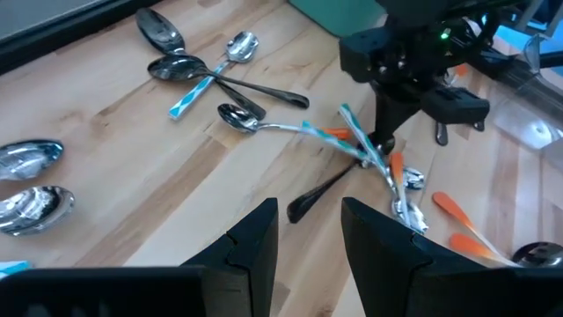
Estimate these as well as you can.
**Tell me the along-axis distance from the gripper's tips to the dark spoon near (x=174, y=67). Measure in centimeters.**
The dark spoon near (x=174, y=67) lies ahead of the gripper tips, along the gripper axis, by 26.2cm.

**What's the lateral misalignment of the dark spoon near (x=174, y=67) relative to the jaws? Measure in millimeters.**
The left-right offset of the dark spoon near (x=174, y=67) with respect to the end effector is 143mm left.

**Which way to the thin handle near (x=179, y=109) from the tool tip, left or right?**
In the photo, the thin handle near (x=179, y=109) is found to the left of the gripper.

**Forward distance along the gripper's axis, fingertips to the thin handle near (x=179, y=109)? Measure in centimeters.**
The remaining forward travel before the fingers are even with the thin handle near (x=179, y=109) is 21.5cm.

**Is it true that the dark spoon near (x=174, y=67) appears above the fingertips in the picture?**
Yes.

